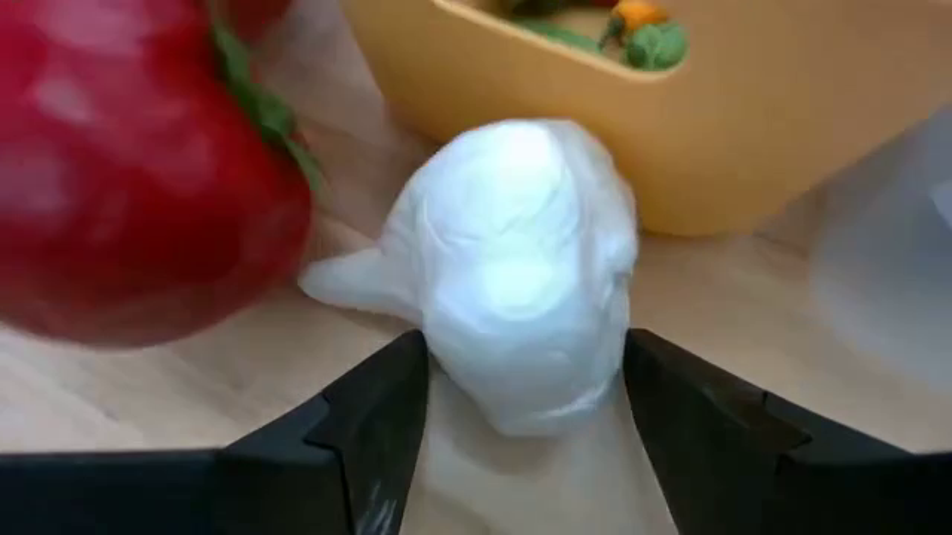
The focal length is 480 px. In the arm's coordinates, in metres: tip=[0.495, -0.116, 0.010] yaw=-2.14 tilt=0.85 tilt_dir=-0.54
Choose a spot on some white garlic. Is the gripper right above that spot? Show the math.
White garlic: pixel (513, 268)
Going straight down, the gripper lands at: (530, 353)
Offset right in the image ≈ -0.004 m
Offset up in the image ≈ 0.004 m
Image right, in the arm's axes = (cos(yaw), sin(yaw)) = (cos(-2.14), sin(-2.14)) = (-0.539, -0.842)
Image up, in the arm's axes = (-sin(yaw), cos(yaw)) = (0.842, -0.539)
Move = offset right · image right + offset up · image up = -0.004 · (-0.539, -0.842) + 0.004 · (0.842, -0.539) = (0.006, 0.001) m
New position = tip + move = (0.495, -0.116) + (0.006, 0.001) = (0.501, -0.115) m
Distance to move = √(0.006² + 0.001²) = 0.006 m
Lined up (within 0.02 m)? 0.006 < 0.02, so yes
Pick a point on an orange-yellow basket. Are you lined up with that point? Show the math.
Orange-yellow basket: pixel (774, 121)
Going straight down, the gripper lands at: (530, 353)
Offset right in the image ≈ 0.038 m
Offset up in the image ≈ 0.022 m
Image right, in the arm's axes = (cos(yaw), sin(yaw)) = (cos(-2.14), sin(-2.14)) = (-0.539, -0.842)
Image up, in the arm's axes = (-sin(yaw), cos(yaw)) = (0.842, -0.539)
Move = offset right · image right + offset up · image up = 0.038 · (-0.539, -0.842) + 0.022 · (0.842, -0.539) = (-0.002, -0.044) m
New position = tip + move = (0.495, -0.116) + (-0.002, -0.044) = (0.493, -0.160) m
Distance to move = √((-0.002)² + (-0.044)²) = 0.044 m
Lined up (within 0.02 m)? 0.044 ≥ 0.02, so no
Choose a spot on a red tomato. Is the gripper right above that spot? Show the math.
Red tomato: pixel (134, 177)
Going straight down, the gripper lands at: (530, 353)
Offset right in the image ≈ -0.054 m
Offset up in the image ≈ 0.005 m
Image right, in the arm's axes = (cos(yaw), sin(yaw)) = (cos(-2.14), sin(-2.14)) = (-0.539, -0.842)
Image up, in the arm's axes = (-sin(yaw), cos(yaw)) = (0.842, -0.539)
Move = offset right · image right + offset up · image up = -0.054 · (-0.539, -0.842) + 0.005 · (0.842, -0.539) = (0.033, 0.043) m
New position = tip + move = (0.495, -0.116) + (0.033, 0.043) = (0.528, -0.073) m
Distance to move = √(0.033² + 0.043²) = 0.054 m
Lined up (within 0.02 m)? 0.054 ≥ 0.02, so no
